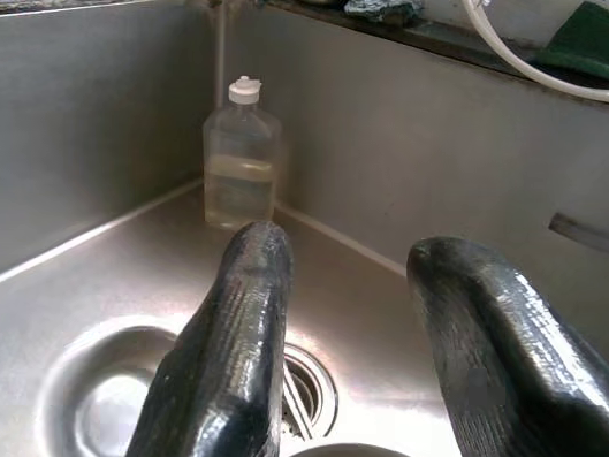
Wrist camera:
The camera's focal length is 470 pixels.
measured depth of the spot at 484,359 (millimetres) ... 67
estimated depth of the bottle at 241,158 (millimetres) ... 483
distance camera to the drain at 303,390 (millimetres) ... 382
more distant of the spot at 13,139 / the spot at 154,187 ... spot at 154,187
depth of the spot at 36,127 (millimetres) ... 382
